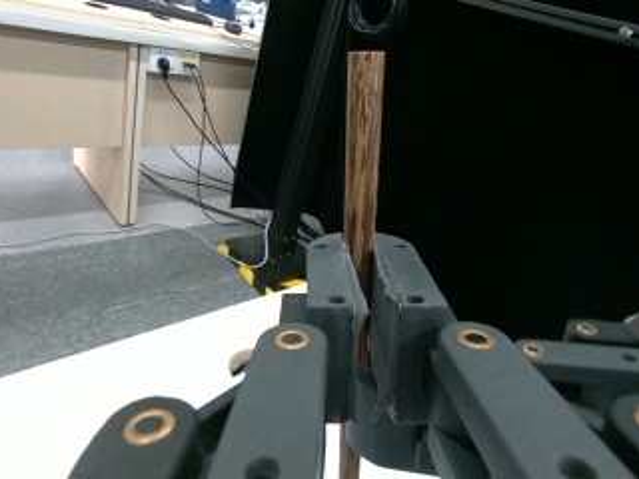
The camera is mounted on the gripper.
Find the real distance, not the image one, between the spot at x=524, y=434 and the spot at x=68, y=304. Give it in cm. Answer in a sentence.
The straight-line distance between the spot at x=524, y=434 and the spot at x=68, y=304 is 144.4 cm.
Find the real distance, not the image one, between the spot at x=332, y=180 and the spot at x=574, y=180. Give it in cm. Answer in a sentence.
The straight-line distance between the spot at x=332, y=180 and the spot at x=574, y=180 is 75.2 cm.
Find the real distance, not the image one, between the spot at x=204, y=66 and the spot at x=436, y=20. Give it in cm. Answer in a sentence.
The straight-line distance between the spot at x=204, y=66 and the spot at x=436, y=20 is 78.3 cm.
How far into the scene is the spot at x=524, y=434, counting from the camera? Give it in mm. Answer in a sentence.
The spot at x=524, y=434 lies at roughly 51 mm from the camera.
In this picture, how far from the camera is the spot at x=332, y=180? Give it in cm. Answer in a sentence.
The camera sees the spot at x=332, y=180 at a depth of 151.6 cm.
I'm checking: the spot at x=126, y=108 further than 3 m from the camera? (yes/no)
No
